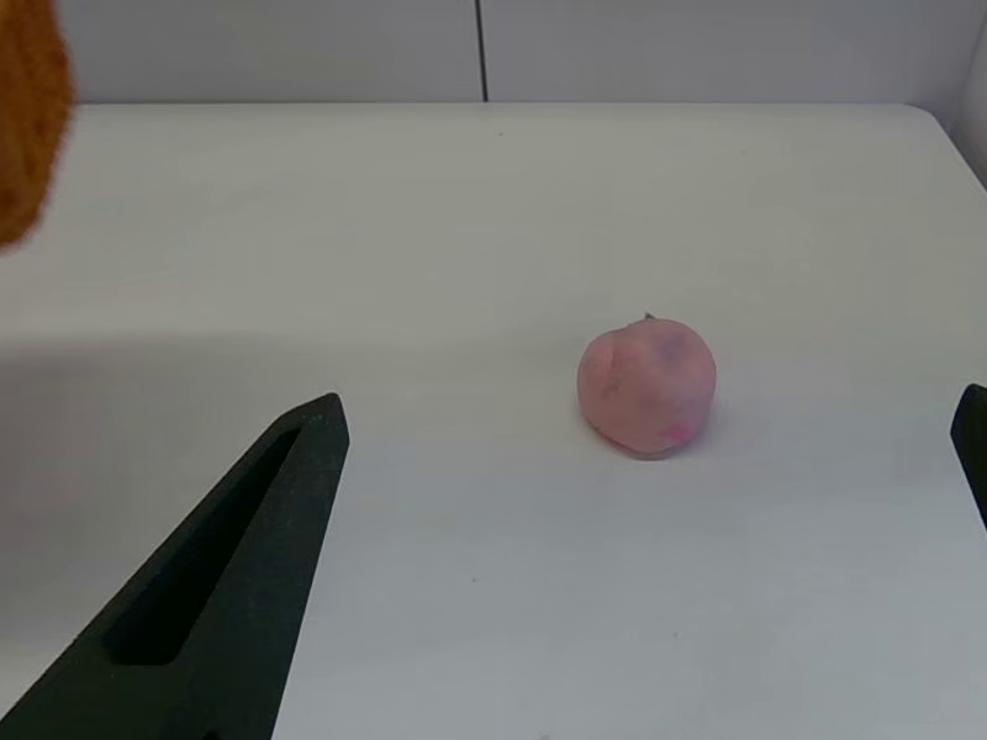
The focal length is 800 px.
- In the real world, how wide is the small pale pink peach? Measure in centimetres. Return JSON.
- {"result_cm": 6.5}
